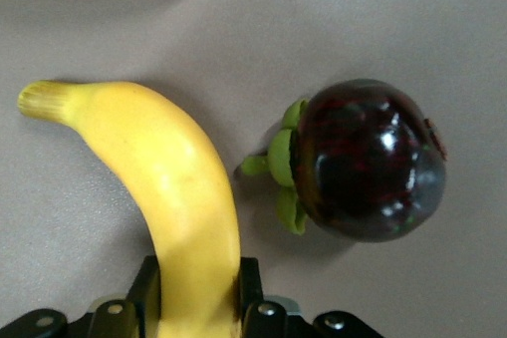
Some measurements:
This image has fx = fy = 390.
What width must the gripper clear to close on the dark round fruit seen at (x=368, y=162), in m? Probably around 0.052 m.
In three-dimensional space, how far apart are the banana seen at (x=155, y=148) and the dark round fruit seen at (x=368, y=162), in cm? I'd say 7.2 cm.
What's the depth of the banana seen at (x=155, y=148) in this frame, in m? 0.137 m from the camera.
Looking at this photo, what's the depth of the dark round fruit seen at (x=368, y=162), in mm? The camera is 127 mm from the dark round fruit seen at (x=368, y=162).
